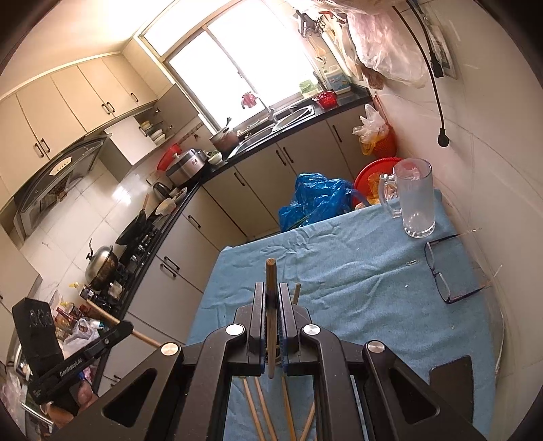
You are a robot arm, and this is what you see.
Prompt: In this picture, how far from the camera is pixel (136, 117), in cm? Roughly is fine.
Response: 146 cm

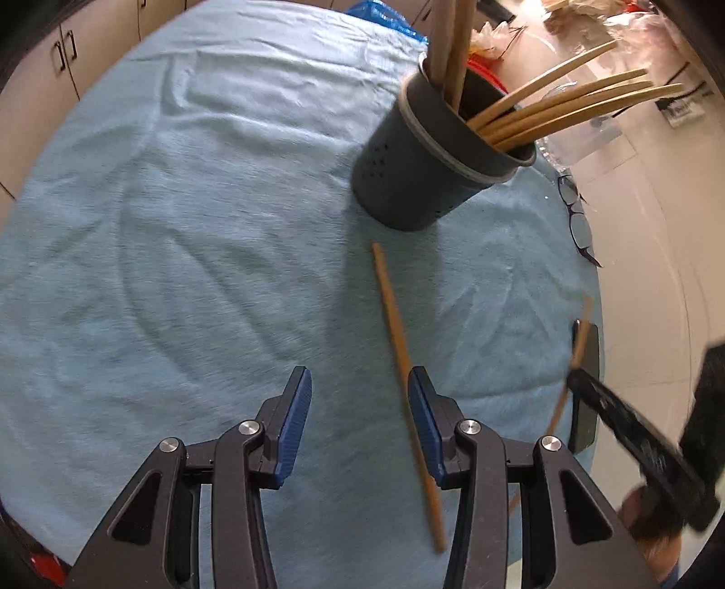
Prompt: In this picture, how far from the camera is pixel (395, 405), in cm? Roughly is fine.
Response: 16 cm

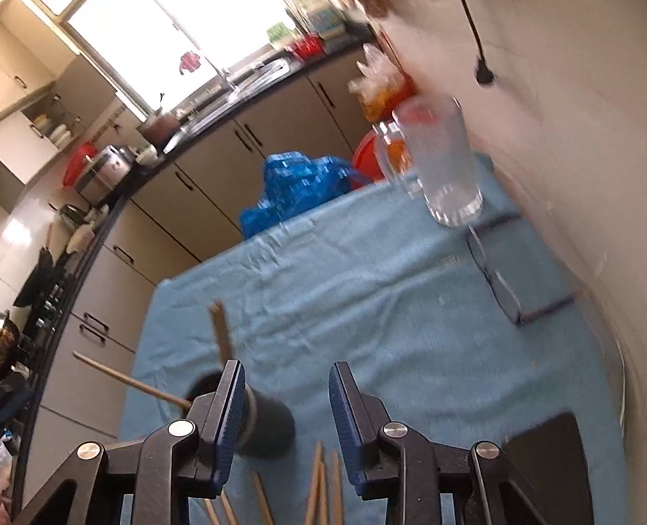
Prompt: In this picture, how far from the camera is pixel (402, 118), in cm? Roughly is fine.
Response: 33 cm

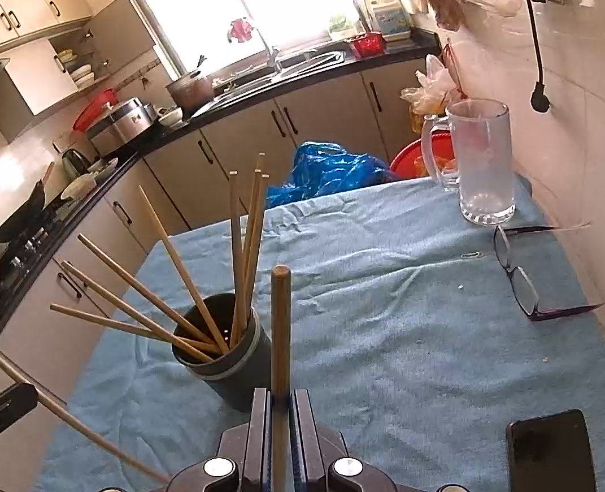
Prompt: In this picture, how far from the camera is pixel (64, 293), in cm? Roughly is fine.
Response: 100 cm

